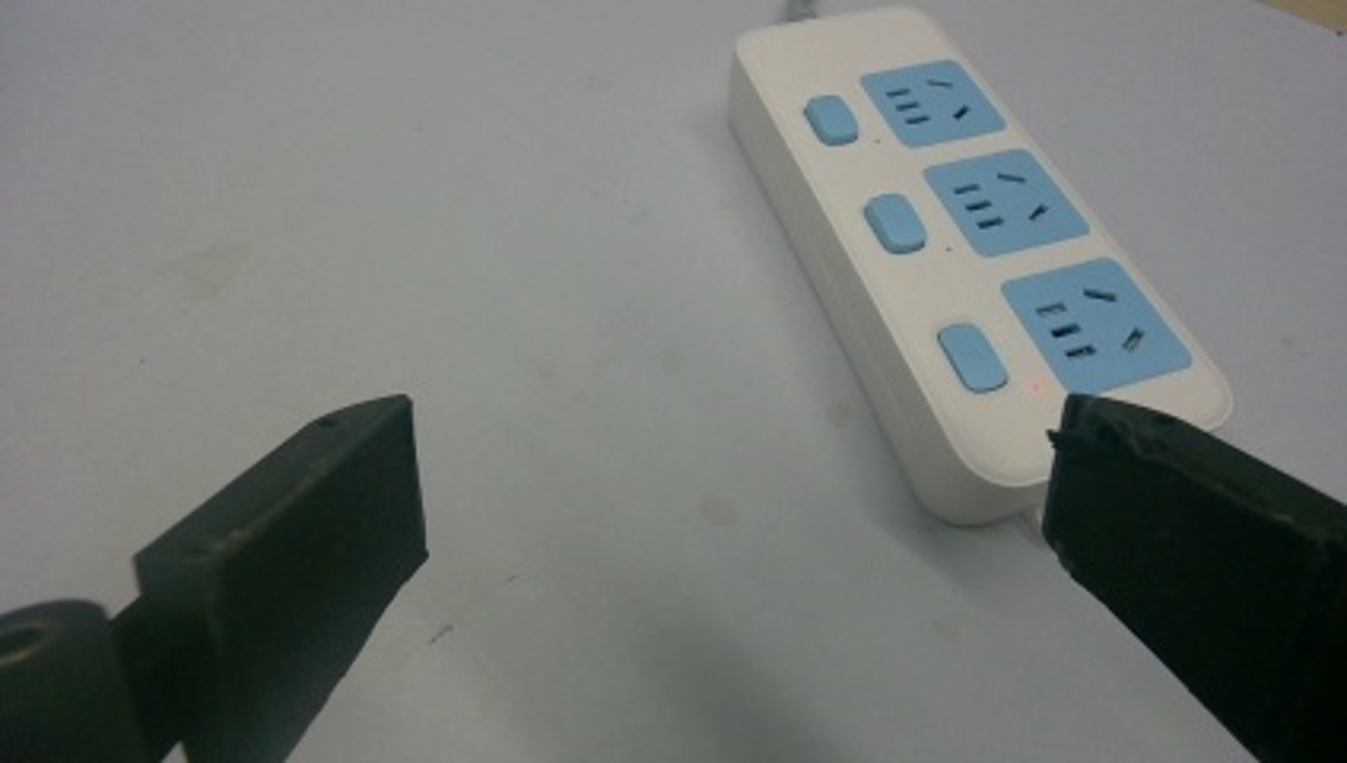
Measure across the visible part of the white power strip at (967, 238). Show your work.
Physical span ≈ 7.3 cm
Edge pixels: (828, 308), (1069, 187)
Span in pixels = √((1069 − 828)² + (308 − 187)²) = 270 px
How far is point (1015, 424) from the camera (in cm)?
15.2
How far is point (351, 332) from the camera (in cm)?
19.7
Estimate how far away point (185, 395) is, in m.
0.185
